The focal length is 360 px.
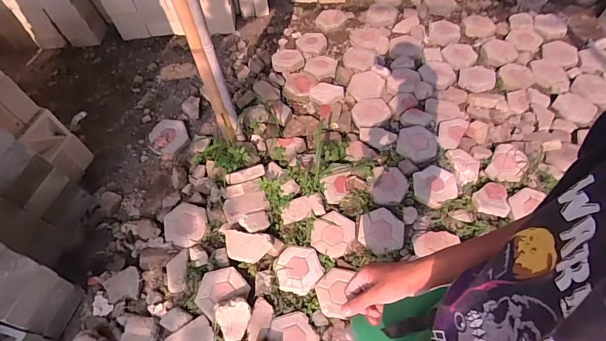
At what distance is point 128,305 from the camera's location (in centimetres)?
150.9

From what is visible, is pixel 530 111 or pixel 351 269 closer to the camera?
pixel 351 269

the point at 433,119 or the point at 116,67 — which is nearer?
the point at 433,119

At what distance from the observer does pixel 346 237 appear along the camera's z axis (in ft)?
5.323

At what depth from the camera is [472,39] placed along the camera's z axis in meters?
2.359

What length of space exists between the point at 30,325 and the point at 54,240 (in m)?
0.365

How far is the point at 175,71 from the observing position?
2.227 m

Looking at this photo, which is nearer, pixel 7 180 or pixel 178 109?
pixel 7 180

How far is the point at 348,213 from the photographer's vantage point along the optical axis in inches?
66.39

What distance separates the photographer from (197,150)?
6.272 ft

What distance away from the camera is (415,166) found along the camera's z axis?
1792 millimetres

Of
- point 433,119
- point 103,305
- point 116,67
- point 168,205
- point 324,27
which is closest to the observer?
point 103,305

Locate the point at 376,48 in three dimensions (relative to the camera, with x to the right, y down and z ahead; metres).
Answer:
(0.485, -0.799, 2.347)

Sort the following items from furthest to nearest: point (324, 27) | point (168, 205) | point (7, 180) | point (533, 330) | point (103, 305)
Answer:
point (324, 27) > point (168, 205) > point (103, 305) > point (7, 180) > point (533, 330)

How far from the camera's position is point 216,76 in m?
1.592

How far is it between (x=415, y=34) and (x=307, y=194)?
1.442 meters

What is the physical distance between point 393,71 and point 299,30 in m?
0.810

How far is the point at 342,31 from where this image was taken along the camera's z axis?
253.0cm

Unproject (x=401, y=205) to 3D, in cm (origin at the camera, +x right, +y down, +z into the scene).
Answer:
(46.5, 16.7, 169.5)

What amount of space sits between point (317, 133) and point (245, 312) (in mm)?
1018

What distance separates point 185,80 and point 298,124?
77.6cm

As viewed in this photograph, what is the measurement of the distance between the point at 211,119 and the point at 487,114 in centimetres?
154.1

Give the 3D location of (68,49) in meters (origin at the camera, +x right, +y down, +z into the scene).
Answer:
(-1.546, -0.798, 2.354)
